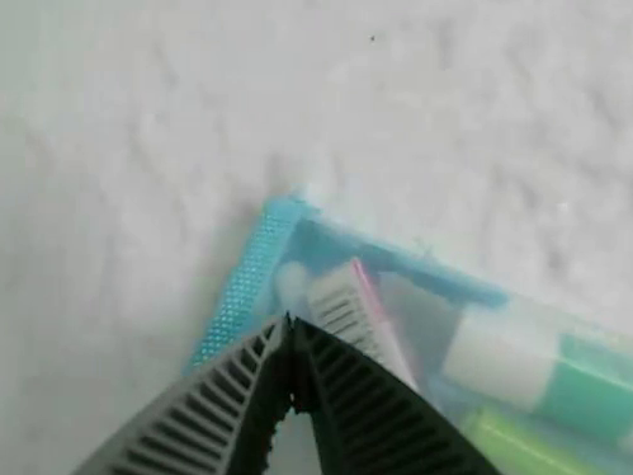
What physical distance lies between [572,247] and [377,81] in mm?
71

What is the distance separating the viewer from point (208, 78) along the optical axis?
17.4 cm

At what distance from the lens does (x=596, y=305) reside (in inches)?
6.07

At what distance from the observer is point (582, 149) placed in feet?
0.525

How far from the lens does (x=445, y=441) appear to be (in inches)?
3.75

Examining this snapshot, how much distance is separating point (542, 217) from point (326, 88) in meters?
0.071

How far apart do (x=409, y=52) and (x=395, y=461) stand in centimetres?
11.8

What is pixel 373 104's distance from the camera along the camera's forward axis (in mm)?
167

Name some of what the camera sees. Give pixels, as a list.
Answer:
- green pen (539,455)
- white-and-green marker (552,372)

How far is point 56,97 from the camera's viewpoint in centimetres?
17.9

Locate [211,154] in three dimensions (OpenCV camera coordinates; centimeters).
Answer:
(-3.1, -2.5, 17.0)

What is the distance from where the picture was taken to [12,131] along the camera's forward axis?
17.9cm

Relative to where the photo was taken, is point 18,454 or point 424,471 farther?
point 18,454

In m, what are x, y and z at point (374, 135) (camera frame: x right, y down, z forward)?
(0.017, -0.030, 0.166)

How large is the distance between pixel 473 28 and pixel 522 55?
16mm

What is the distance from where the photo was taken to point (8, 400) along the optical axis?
0.546ft
